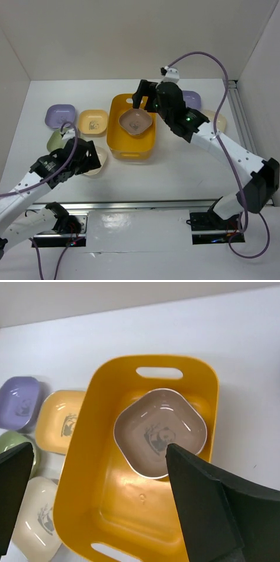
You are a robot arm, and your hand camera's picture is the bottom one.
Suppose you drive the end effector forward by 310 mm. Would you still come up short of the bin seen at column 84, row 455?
No.

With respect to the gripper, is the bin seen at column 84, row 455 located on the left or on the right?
Left.

